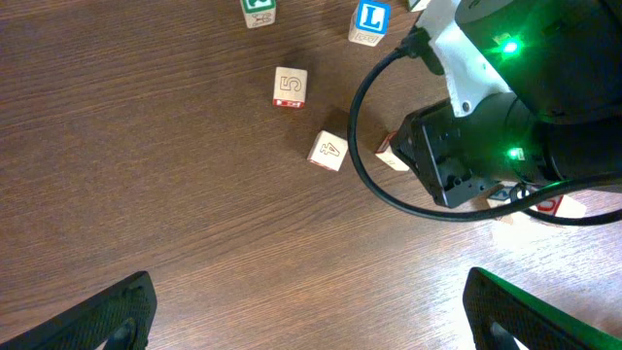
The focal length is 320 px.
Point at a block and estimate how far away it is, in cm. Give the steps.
Position in the image: (327, 155)
Endpoints: (314, 144), (344, 158)
Size in pixels = sqrt((344 - 314)^2 + (158 - 144)^2) = 33 px
Real size: about 3.2 cm
Distance from the camera = focal length * real size / size in pixels = 320 * 3.2 / 33 = 31.0 cm
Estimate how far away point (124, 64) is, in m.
0.308
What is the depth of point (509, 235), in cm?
36.1
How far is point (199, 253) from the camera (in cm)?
31.8
